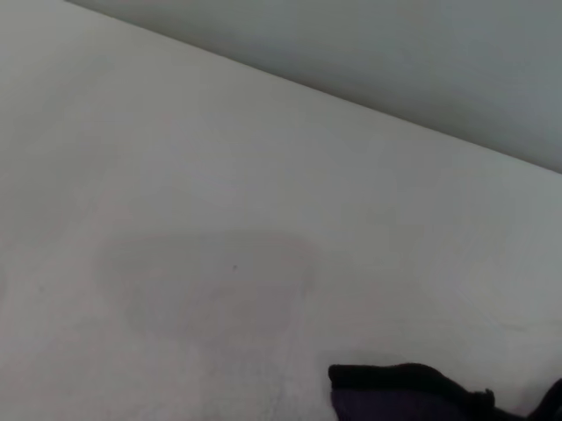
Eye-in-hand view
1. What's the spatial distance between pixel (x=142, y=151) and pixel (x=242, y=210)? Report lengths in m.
0.071 m
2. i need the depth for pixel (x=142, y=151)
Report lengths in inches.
12.3 in
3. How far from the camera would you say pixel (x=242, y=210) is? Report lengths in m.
0.299 m
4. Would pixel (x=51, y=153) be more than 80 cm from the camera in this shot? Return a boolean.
false
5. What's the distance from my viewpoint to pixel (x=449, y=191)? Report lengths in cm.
32.6 cm
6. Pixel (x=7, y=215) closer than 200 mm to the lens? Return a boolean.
false
